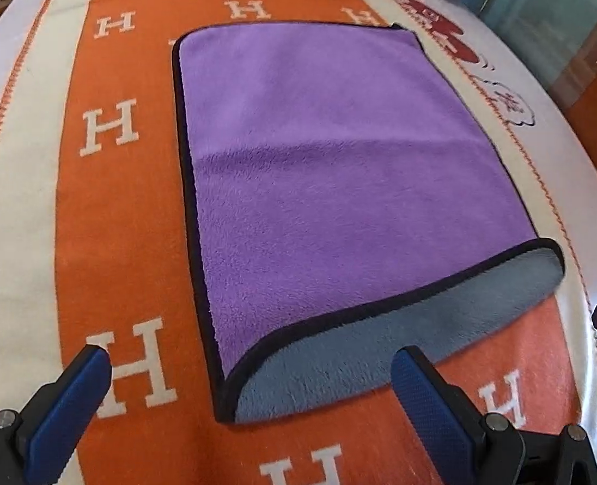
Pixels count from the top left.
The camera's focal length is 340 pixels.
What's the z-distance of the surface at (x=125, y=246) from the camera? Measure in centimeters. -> 17.6 cm.
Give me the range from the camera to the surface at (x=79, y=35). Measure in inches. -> 10.0 in.
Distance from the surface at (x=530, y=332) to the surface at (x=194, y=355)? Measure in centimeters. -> 24.8 cm.
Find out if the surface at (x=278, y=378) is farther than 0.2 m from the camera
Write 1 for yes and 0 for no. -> 0
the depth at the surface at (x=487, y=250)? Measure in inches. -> 9.0 in.
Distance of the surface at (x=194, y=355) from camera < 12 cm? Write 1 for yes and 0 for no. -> 0
